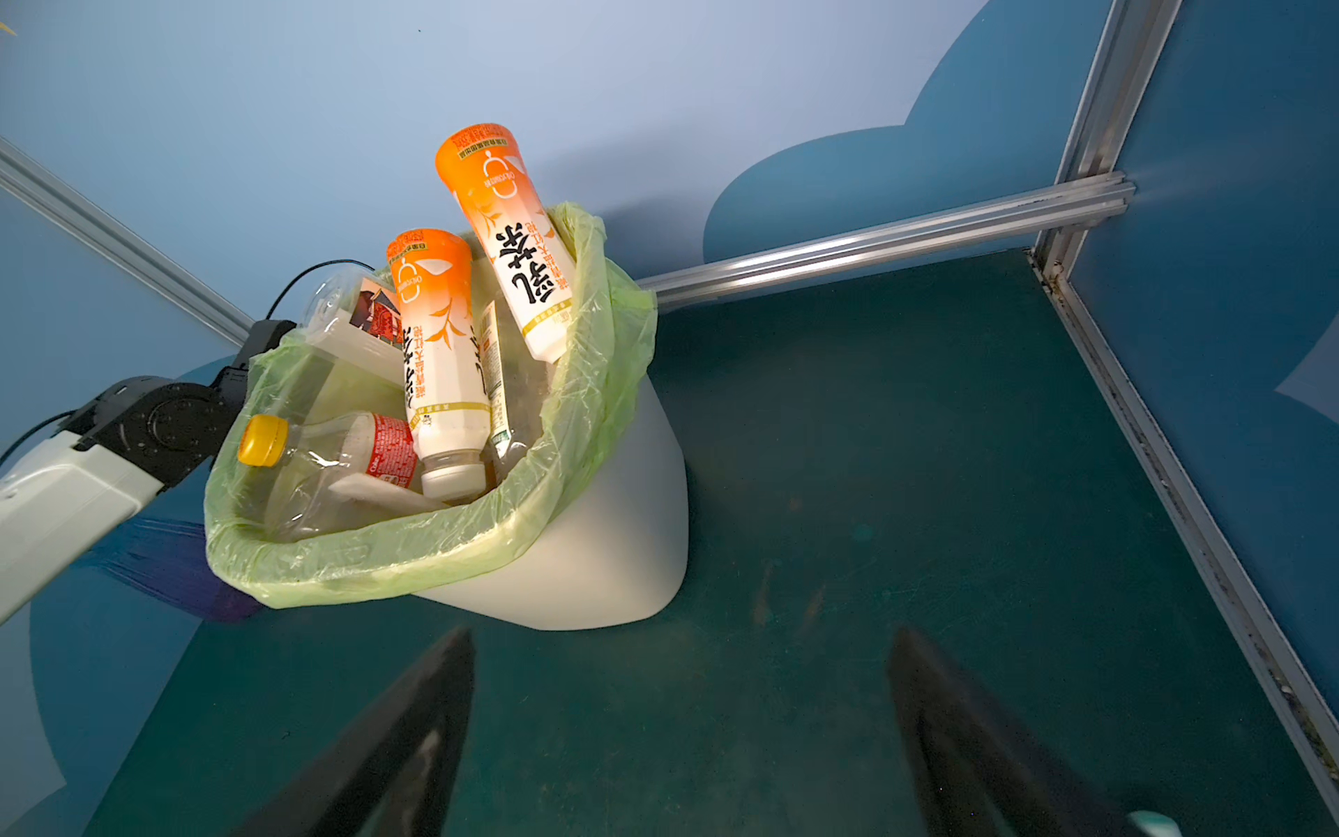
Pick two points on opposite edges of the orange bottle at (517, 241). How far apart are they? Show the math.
True size ≈ 4.8 cm
Edge pixels: (488, 256), (551, 224)
Size in the image = √((551 − 488)² + (256 − 224)²) = 71 px
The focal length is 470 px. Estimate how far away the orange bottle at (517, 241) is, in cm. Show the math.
Depth = focal length × true size / size in the image = 470 × 4.8 / 71 = 31.8 cm
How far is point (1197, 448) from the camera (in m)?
0.406
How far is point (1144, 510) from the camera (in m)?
0.386
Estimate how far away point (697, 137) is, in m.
0.504
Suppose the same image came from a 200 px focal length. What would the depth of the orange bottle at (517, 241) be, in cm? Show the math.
Depth = focal length × true size / size in the image = 200 × 4.8 / 71 = 13.5 cm
